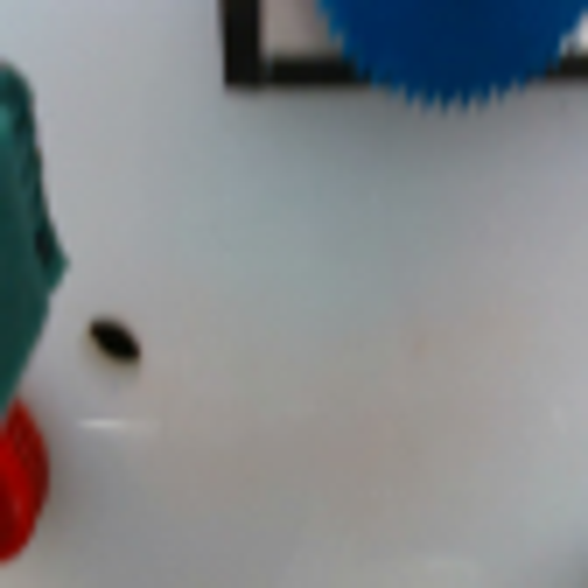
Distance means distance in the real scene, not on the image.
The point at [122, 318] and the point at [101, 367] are 3.5 cm apart.
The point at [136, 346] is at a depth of 28.9 cm.
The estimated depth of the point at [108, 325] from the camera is 28.6 cm.
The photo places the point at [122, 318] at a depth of 28.5 cm.
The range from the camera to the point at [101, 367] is 29.4 cm.
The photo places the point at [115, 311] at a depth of 28.4 cm.
